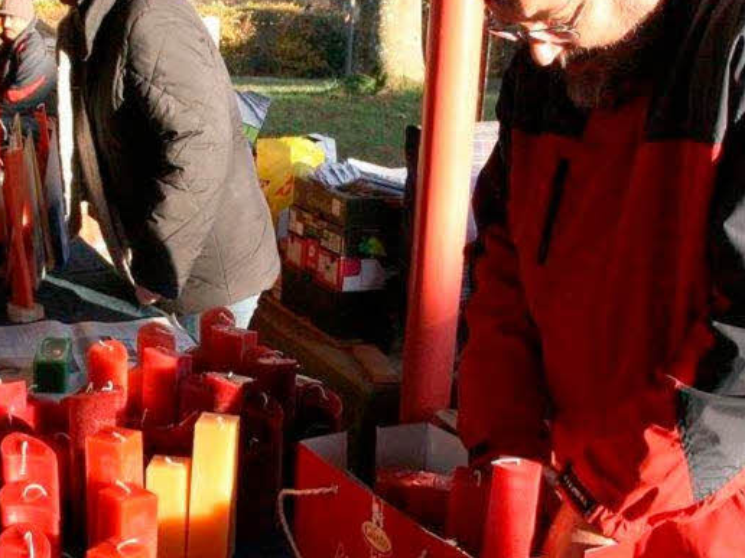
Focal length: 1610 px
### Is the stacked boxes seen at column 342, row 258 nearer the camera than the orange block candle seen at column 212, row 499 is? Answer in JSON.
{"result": false}

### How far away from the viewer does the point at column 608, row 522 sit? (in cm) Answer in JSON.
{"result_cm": 148}

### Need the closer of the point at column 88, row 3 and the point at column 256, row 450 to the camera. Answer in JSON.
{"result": "point at column 256, row 450"}

